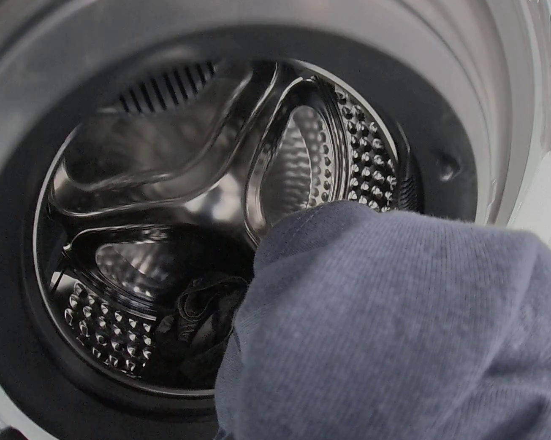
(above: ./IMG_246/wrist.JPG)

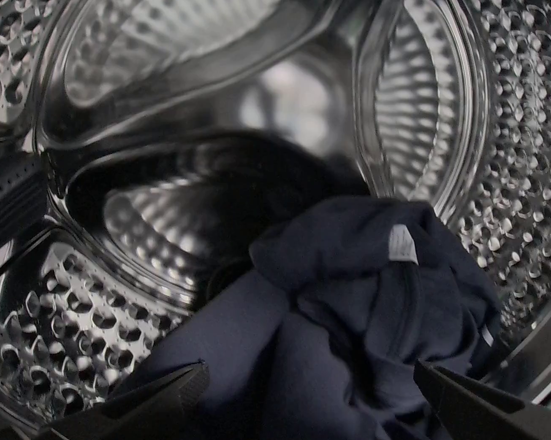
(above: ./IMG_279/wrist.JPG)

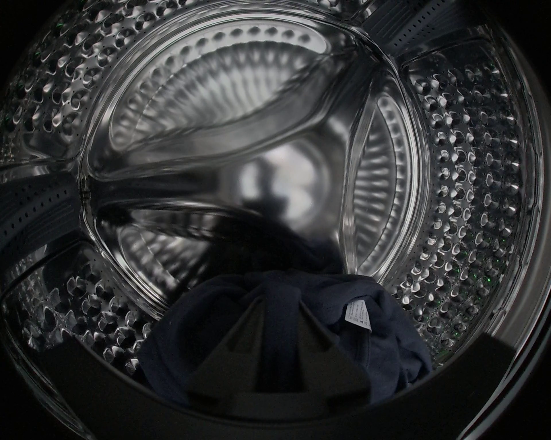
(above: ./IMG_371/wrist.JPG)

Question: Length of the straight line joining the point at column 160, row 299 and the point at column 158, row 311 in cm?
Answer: About 3.1 centimeters

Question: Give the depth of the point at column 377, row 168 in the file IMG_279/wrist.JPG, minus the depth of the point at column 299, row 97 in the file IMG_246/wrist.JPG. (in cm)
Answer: -14.6 centimeters

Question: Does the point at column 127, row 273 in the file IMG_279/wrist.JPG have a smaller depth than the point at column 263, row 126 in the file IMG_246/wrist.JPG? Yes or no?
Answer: Yes

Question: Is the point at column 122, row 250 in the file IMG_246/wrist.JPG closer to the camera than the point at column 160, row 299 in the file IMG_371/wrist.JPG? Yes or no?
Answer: No

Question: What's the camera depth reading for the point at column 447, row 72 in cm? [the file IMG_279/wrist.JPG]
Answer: About 19.5 centimeters

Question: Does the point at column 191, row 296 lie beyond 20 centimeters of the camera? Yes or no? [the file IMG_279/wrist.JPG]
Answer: Yes

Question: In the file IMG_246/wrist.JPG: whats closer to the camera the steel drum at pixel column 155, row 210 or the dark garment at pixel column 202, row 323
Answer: The dark garment

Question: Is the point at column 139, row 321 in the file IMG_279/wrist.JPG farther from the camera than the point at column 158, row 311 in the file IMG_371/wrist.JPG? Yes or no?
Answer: Yes

